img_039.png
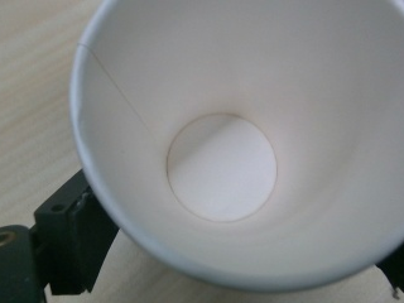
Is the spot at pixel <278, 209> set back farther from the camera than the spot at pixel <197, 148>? no
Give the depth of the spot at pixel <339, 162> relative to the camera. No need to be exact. 8 cm
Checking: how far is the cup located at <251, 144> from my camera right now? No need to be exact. 15 cm
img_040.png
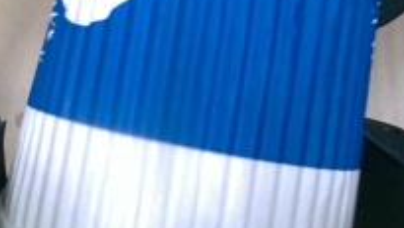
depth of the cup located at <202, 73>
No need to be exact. 6 cm
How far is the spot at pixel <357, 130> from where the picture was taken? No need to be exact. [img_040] 7 cm
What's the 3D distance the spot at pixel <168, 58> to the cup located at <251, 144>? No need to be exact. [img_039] 8 cm
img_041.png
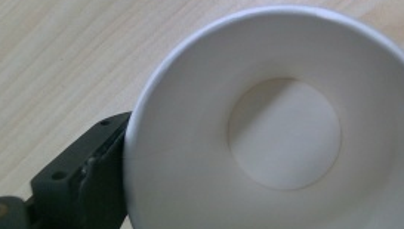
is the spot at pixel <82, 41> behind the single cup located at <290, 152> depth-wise yes
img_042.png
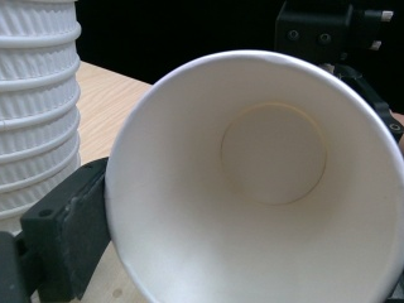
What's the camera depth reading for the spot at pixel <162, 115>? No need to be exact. 7 cm
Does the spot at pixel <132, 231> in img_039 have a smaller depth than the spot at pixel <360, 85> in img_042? yes
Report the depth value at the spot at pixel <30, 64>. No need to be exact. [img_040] 17 cm
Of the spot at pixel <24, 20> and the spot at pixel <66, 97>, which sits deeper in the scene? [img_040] the spot at pixel <24, 20>
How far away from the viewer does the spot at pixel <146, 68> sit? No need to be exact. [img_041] 18 cm
